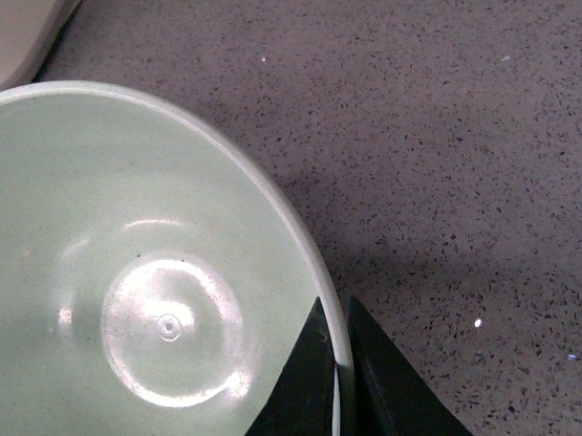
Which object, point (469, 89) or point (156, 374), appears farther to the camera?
point (469, 89)

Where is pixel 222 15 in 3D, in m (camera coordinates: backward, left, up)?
(-0.287, 0.047, 0.141)

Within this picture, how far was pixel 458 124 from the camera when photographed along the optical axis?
22.0cm

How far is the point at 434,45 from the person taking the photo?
24.1 centimetres

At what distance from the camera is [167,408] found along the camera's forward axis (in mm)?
143

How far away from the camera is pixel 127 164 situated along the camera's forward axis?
0.122 m

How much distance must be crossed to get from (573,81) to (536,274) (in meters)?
0.107

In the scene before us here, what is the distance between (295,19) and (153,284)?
205 mm

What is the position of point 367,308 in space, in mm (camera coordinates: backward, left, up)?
(-198, -36, -43)

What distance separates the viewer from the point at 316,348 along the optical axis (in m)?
0.079

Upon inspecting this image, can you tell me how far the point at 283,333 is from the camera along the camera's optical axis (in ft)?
0.418

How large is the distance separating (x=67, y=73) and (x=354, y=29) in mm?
208

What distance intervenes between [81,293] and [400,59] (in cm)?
20.7

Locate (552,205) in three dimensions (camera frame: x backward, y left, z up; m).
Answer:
(-0.196, -0.123, 0.006)

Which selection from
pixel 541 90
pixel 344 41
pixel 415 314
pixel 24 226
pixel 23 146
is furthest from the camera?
pixel 344 41

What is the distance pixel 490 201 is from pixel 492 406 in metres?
0.092

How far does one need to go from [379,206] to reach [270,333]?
106 mm

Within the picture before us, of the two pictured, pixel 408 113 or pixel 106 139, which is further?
pixel 408 113

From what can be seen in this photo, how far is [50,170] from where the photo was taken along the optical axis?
123 mm

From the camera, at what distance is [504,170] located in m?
0.206

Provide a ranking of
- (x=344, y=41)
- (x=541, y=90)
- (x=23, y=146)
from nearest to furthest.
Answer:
(x=23, y=146) < (x=541, y=90) < (x=344, y=41)

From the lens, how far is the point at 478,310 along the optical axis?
0.187 meters

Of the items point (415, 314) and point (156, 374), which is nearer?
point (156, 374)
